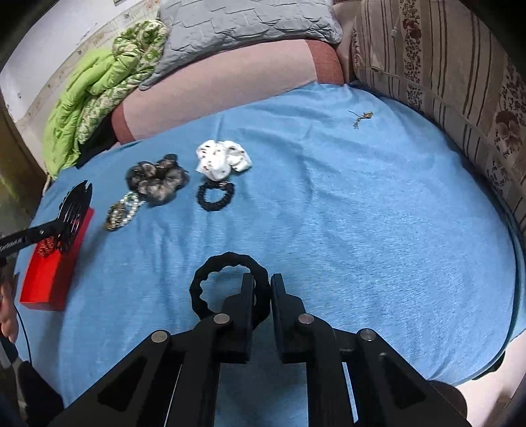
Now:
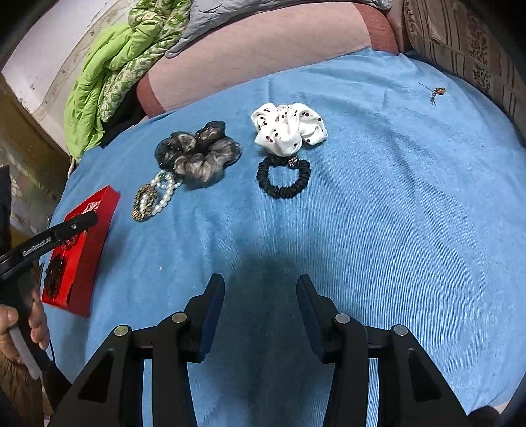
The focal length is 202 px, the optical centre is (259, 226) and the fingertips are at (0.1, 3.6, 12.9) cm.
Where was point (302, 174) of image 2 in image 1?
[227, 193]
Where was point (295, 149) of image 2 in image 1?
[223, 175]
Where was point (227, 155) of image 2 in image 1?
[177, 181]
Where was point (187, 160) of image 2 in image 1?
[148, 184]
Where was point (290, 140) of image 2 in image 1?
[219, 168]
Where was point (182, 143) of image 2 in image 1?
[146, 170]
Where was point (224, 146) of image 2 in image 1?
[175, 174]
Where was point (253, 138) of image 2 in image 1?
[195, 168]
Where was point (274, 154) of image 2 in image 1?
[210, 179]
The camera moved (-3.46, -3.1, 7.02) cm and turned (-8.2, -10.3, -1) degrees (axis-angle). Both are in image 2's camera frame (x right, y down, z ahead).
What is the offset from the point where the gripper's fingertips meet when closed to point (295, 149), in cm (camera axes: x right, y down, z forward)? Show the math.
Same point in image 1: (223, 175)
Lens distortion: too large to triangulate
Depth by eye ≈ 18.2 cm
Right of the camera ≈ 3.4 cm
Down from the camera ≈ -7.4 cm
From the fingertips = (right, down, depth) − fingertips = (3.4, -7.4, 18.2) − (0.1, 3.6, 12.9) = (3.3, -11.0, 5.3) cm
Between the fingers? no
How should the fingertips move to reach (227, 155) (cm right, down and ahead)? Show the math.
Same point in image 1: (177, 181)
Lens distortion: too large to triangulate
Depth by eye ≈ 22.3 cm
Right of the camera ≈ -3.8 cm
Down from the camera ≈ -8.3 cm
From the fingertips = (right, down, depth) − fingertips = (-3.8, -8.3, 22.3) − (0.1, 3.6, 12.9) = (-3.9, -11.9, 9.4) cm
Between the fingers? no
